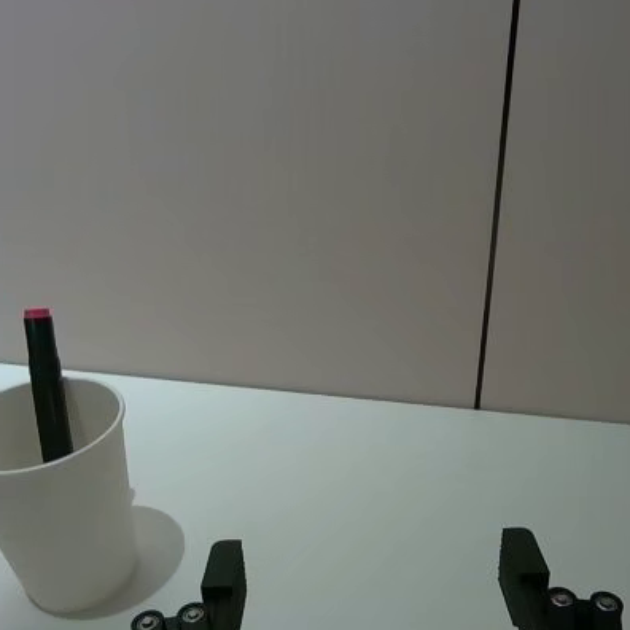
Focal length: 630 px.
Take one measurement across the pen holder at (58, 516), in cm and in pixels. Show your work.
Physical size ≈ 12.7 cm
Edge pixels: (6, 390), (127, 577)
Size in pixels = √((127 - 6)² + (577 - 390)²) = 223 px
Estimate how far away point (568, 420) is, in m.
0.515
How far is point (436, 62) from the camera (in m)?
0.403
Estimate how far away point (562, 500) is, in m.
0.434
